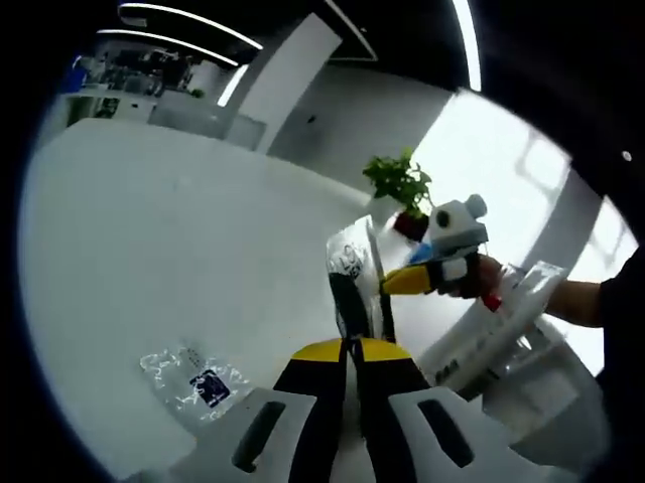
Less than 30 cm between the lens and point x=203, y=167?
No
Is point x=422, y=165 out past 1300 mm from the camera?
Yes
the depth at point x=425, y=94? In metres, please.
~2.014 m
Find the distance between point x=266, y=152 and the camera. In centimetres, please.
~254.0 cm
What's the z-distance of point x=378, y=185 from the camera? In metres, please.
~0.922 m
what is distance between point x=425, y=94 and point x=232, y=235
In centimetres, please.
~284.1 cm
